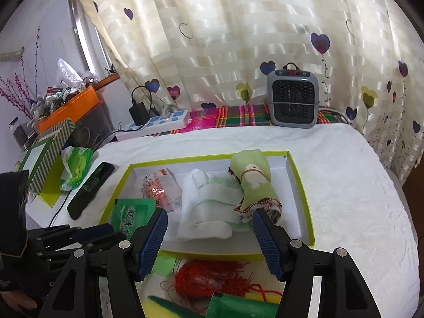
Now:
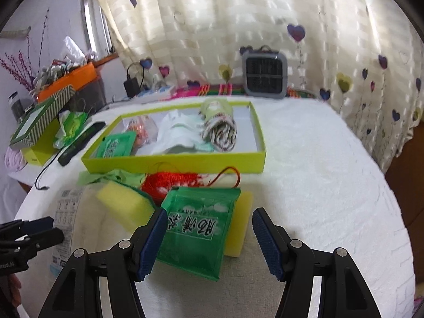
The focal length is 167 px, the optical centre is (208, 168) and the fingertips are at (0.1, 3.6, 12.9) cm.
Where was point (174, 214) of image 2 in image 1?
out of view
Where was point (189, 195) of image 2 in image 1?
[237, 308]
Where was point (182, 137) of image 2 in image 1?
[215, 222]
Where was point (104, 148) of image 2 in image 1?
[119, 217]
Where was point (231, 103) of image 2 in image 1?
[265, 154]
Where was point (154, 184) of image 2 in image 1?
[188, 277]
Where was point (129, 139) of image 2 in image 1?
[148, 209]
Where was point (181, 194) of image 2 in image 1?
[227, 305]
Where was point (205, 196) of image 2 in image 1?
[255, 313]
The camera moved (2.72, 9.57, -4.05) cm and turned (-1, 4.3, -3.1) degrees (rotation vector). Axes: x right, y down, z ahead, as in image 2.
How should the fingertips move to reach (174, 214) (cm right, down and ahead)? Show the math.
Same point in image 1: out of view, so can't triangulate
Estimated depth ≈ 13.5 cm
Right of the camera ≈ -2.9 cm
Down from the camera ≈ 3.9 cm
Offset = (right, down, depth) - fingertips = (-2.9, 3.9, 13.5) - (0.1, 3.6, 12.9) = (-3.0, 0.3, 0.6) cm
Between the fingers? maybe
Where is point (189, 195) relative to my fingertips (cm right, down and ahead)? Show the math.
Same point in image 1: (237, 308)
Lens distortion: too large to triangulate
Estimated depth ≈ 14.8 cm
Right of the camera = (x - centre x) * depth / focal length = (189 - 208) * 14.8 / 167 = -1.7 cm
Down from the camera = (y - centre y) * depth / focal length = (195 - 168) * 14.8 / 167 = 2.4 cm
Offset = (right, down, depth) - fingertips = (-1.7, 2.4, 14.8) - (0.1, 3.6, 12.9) = (-1.8, -1.2, 1.9) cm
Between the fingers? no
